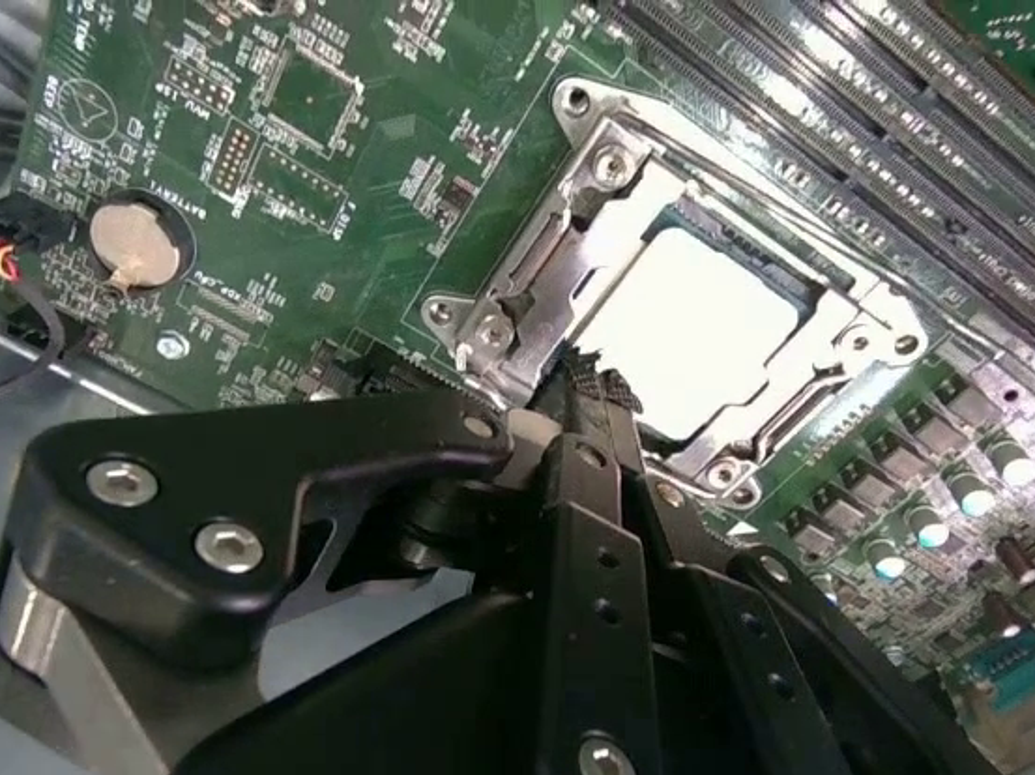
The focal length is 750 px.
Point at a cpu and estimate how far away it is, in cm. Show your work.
Position in the image: (693, 326)
Edge pixels: (641, 398), (742, 266)
Apparent span = √((742 − 641)² + (398 − 266)²) = 166 px
True span ≈ 3.8 cm
Distance = focal length × true span ÷ apparent span = 750 × 3.8 ÷ 166 = 17.2 cm
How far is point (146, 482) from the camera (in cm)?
7.2
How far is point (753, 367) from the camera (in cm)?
17.2
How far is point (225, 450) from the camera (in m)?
0.08
